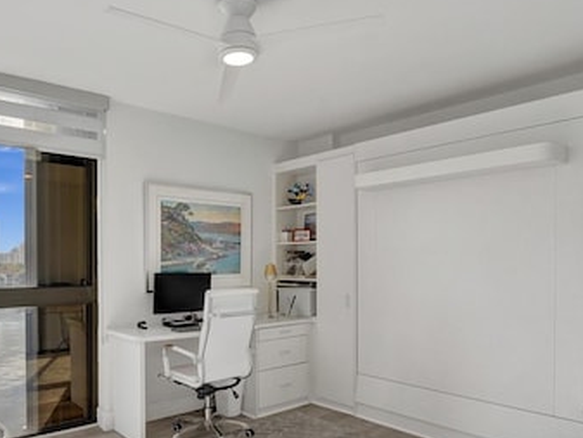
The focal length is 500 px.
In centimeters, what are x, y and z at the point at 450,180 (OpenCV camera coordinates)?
(115, -26, 393)

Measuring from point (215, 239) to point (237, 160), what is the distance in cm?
84

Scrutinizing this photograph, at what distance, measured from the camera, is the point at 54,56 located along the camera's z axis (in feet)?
10.1

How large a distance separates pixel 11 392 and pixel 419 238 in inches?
132

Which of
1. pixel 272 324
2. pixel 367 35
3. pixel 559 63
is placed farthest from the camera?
pixel 272 324

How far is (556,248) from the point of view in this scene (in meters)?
3.44

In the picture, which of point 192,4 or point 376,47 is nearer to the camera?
point 192,4

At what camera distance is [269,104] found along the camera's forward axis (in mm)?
4152

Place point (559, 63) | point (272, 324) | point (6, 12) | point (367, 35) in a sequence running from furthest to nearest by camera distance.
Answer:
point (272, 324) > point (559, 63) > point (367, 35) > point (6, 12)

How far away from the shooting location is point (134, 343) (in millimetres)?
3477

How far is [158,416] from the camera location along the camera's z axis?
4047 mm

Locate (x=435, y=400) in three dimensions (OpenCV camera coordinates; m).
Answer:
(1.07, 1.39, 3.86)

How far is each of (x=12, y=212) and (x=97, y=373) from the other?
4.67 feet

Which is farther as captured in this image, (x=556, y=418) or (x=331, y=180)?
(x=331, y=180)

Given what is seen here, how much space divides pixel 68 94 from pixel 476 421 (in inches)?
150

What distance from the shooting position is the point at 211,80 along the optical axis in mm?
3599

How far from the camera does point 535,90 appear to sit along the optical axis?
3936 millimetres

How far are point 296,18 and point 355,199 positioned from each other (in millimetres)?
2021

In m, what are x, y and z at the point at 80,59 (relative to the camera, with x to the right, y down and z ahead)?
(-1.36, -1.01, 3.14)

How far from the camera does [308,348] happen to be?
185 inches

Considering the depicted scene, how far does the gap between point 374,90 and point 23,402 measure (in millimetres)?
3564

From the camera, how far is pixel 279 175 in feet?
17.4

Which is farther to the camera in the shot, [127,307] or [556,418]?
[127,307]
